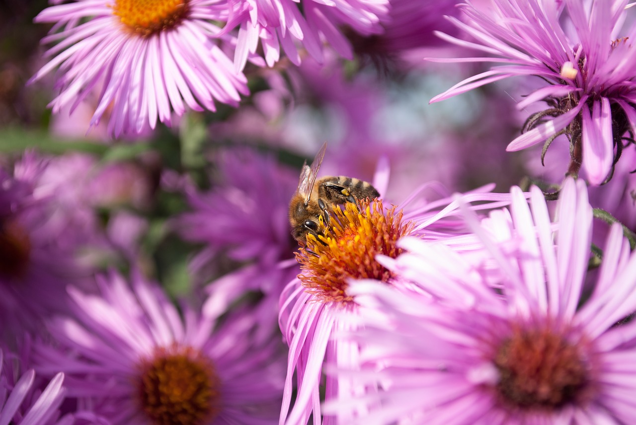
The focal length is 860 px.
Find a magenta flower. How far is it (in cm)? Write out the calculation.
Position in the image: (332, 282)
Edge pixels: (280, 421), (425, 184)
Apparent size = sqrt((425 - 280)**2 + (421 - 184)**2) = 278 px
Actual size ~ 3.4 cm
Distance from the camera = focal length * actual size / apparent size = 860 * 3.4 / 278 = 10.5 cm
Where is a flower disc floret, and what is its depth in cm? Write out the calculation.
Position in the image: (351, 249)
Edge pixels: (305, 287), (401, 211)
Apparent size = sqrt((401 - 305)**2 + (287 - 211)**2) = 122 px
Actual size ~ 1.5 cm
Distance from the camera = focal length * actual size / apparent size = 860 * 1.5 / 122 = 10.6 cm
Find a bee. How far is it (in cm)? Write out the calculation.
Position in the image: (322, 198)
Edge pixels: (290, 224), (353, 177)
Apparent size = sqrt((353 - 290)**2 + (224 - 177)**2) = 79 px
Actual size ~ 1.1 cm
Distance from the camera = focal length * actual size / apparent size = 860 * 1.1 / 79 = 12.0 cm
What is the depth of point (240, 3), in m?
0.107
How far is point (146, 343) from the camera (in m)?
0.130
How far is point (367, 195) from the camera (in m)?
0.121
